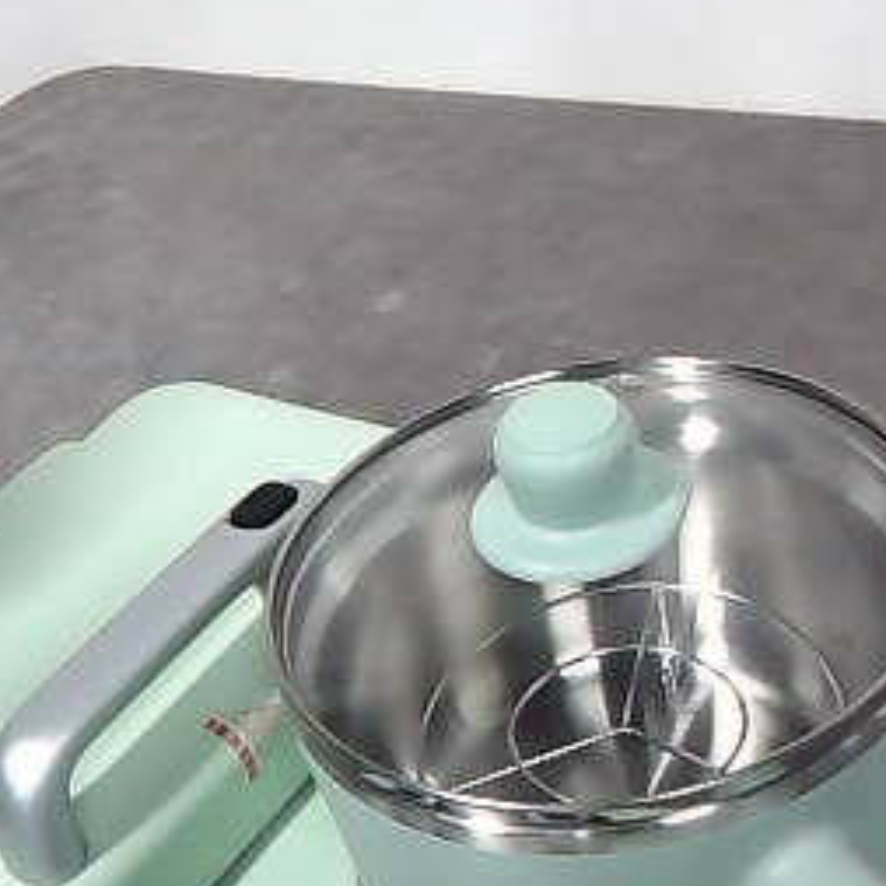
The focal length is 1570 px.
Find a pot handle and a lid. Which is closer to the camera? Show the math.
Pot handle: at (54, 726), depth ~ 40.3 cm
Lid: at (670, 527), depth ~ 34.4 cm
Depths: 34.4 < 40.3
Closer to the camera: lid
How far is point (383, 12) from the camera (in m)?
0.927
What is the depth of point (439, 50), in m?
0.920
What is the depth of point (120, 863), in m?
0.416
